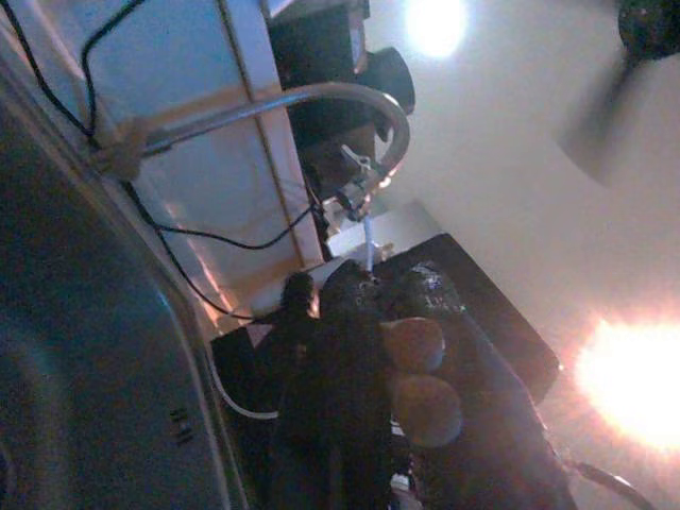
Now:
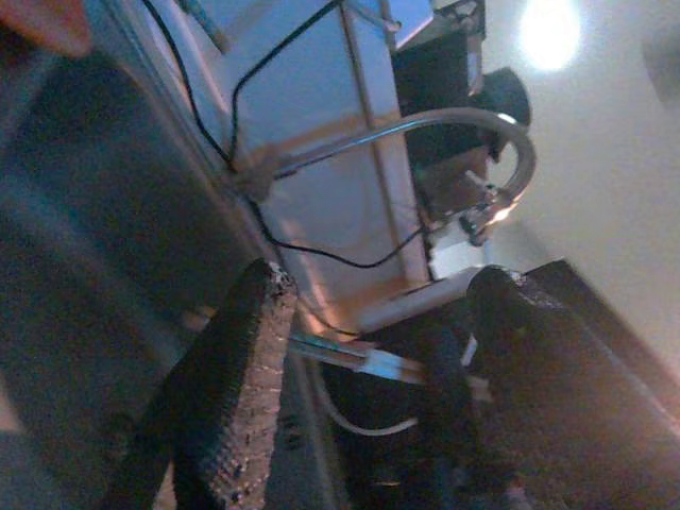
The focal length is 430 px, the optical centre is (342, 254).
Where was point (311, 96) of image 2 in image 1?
[183, 64]
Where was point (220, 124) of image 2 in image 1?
[74, 91]
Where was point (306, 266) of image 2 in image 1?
[195, 250]
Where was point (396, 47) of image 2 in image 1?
[271, 15]
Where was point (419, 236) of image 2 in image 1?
[309, 214]
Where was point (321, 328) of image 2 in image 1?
[216, 315]
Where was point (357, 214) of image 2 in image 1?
[245, 193]
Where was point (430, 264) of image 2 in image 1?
[327, 242]
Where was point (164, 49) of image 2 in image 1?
out of view
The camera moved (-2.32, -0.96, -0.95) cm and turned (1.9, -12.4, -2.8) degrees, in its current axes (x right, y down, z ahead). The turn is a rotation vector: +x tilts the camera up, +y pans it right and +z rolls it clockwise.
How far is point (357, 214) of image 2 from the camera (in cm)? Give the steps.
In image 1: (245, 193)
Lens distortion: small
With the camera's turn undone = (245, 193) rotated by (-1.9, 12.4, 2.8) degrees = (342, 207)
Shift in x = 342 - 357 = -15 px
Pixels from centre = 342 - 342 = 0 px
Depth = (focal length × move right - pixels from centre × move ahead) / shift = (430 × (-2.32) - 0 × (-0.95)) / (-15) = (-997.6 - 0) / (-15) = -997.6 / (-15) = 66.5 cm
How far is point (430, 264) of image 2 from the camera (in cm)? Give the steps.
In image 1: (327, 242)
Lens distortion: small
With the camera's turn undone = (327, 242) rotated by (-1.9, 12.4, 2.8) degrees = (421, 258)
Shift in x = 421 - 430 = -9 px, too small to triangulate
Depth ≈ 75.1 cm
